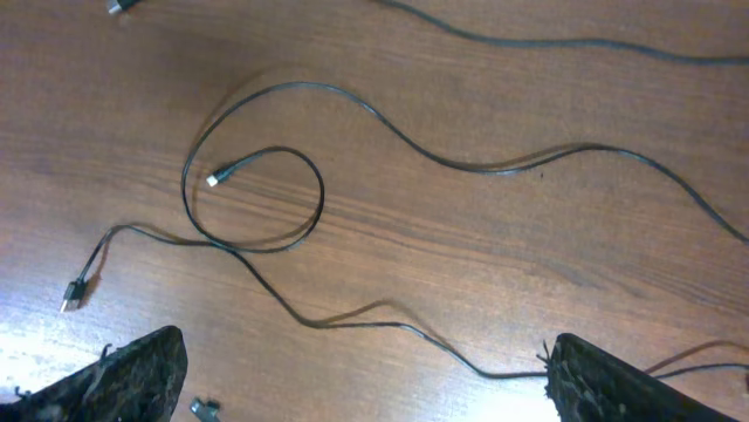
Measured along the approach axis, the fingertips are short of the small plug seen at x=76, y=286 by 222 mm.
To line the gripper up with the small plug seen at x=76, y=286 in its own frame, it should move 282 mm to the left and 144 mm down.
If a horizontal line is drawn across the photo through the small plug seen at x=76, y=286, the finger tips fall below it.
